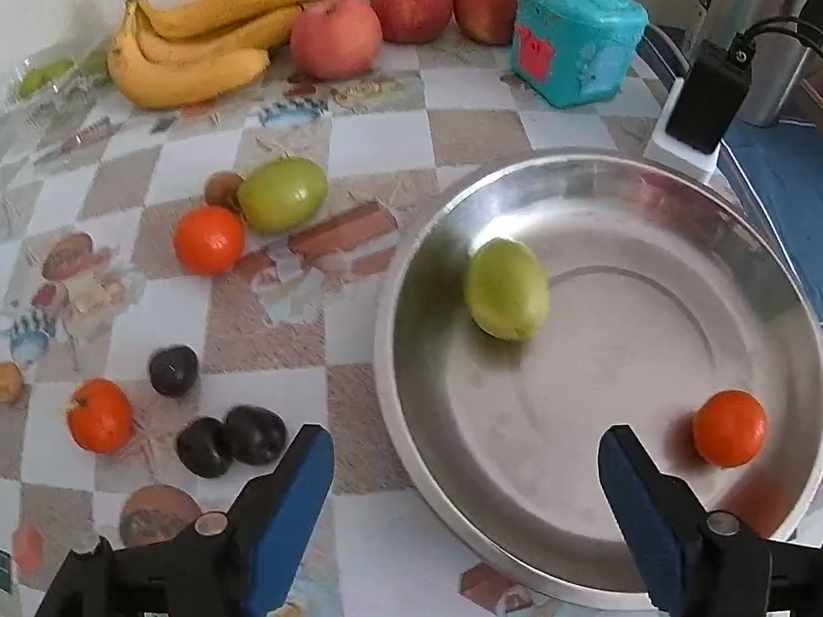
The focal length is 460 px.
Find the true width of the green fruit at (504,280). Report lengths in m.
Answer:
0.038 m
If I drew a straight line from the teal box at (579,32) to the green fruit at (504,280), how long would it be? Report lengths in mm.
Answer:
188 mm
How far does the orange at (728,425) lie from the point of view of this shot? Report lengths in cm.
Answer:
17.4 cm
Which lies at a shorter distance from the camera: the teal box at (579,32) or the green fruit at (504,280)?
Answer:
the green fruit
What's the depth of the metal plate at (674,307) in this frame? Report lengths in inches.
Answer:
9.3 in
